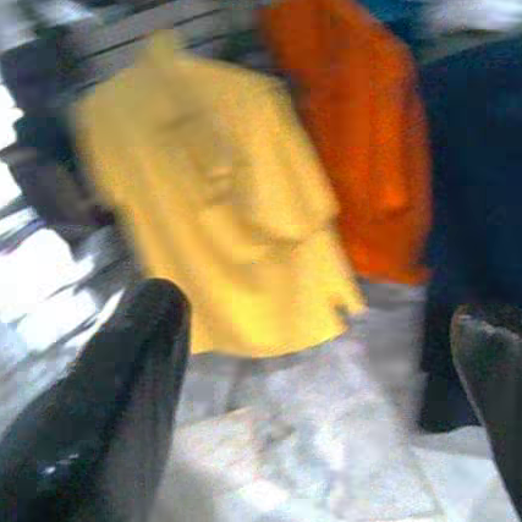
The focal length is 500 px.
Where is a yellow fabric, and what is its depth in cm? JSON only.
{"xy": [232, 223], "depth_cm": 90.8}
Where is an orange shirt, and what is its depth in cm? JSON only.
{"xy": [352, 70], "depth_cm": 91.3}
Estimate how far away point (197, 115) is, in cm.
83.9
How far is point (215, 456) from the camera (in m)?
1.039
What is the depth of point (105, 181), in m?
0.913
